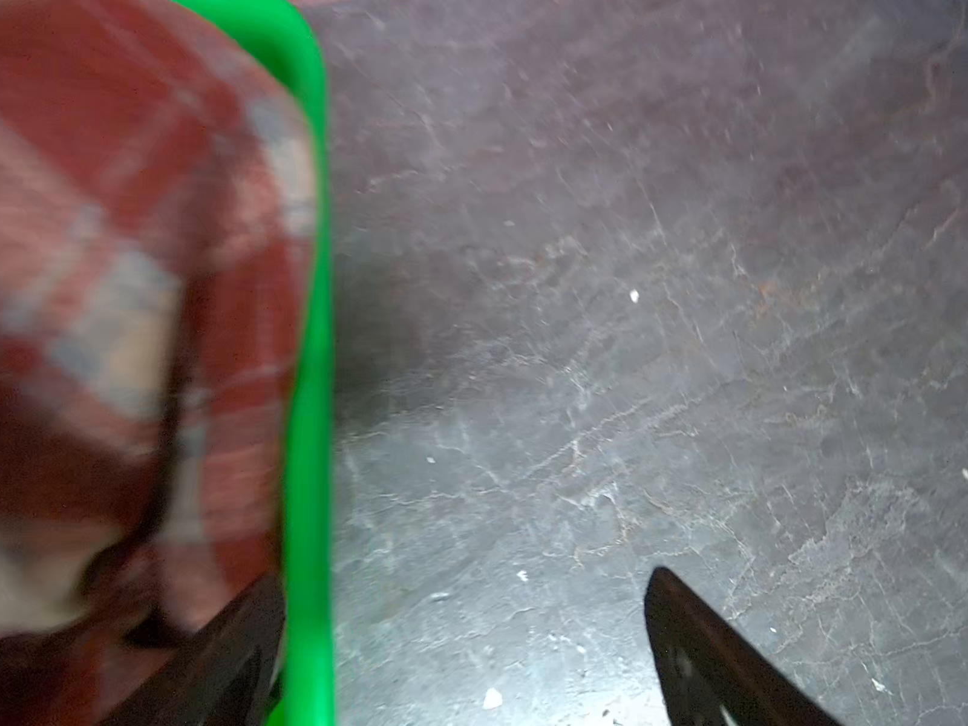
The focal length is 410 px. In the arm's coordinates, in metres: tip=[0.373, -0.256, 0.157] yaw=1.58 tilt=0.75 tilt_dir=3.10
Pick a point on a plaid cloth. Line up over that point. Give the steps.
Plaid cloth: at (102, 172)
Spot straight below the gripper: (446, 530)
Gap right in the image ≈ -0.099 m
Gap up in the image ≈ 0.101 m
Image right, in the arm's axes = (cos(yaw), sin(yaw)) = (cos(1.58), sin(1.58)) = (-0.009, 1.000)
Image up, in the arm's axes = (-sin(yaw), cos(yaw)) = (-1.000, -0.009)
Move = gap right × image right + gap up × image up = -0.099 × (-0.009, 1.000) + 0.101 × (-1.000, -0.009) = (-0.100, -0.100) m
Target = tip + move = (0.373, -0.256) + (-0.100, -0.100) = (0.273, -0.356) m
Length of the move = √((-0.100)² + (-0.100)²) = 0.141 m
Already lined up (within 0.02 m)? 0.141 ≥ 0.02, so no
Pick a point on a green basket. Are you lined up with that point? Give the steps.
Green basket: at (268, 26)
Spot straight below the gripper: (446, 530)
Gap right in the image ≈ -0.089 m
Gap up in the image ≈ 0.222 m
Image right, in the arm's axes = (cos(yaw), sin(yaw)) = (cos(1.58), sin(1.58)) = (-0.009, 1.000)
Image up, in the arm's axes = (-sin(yaw), cos(yaw)) = (-1.000, -0.009)
Move = gap right × image right + gap up × image up = -0.089 × (-0.009, 1.000) + 0.222 × (-1.000, -0.009) = (-0.221, -0.091) m
Target = tip + move = (0.373, -0.256) + (-0.221, -0.091) = (0.152, -0.347) m
Length of the move = √((-0.221)² + (-0.091)²) = 0.239 m
Lined up (within 0.02 m)? 0.239 ≥ 0.02, so no
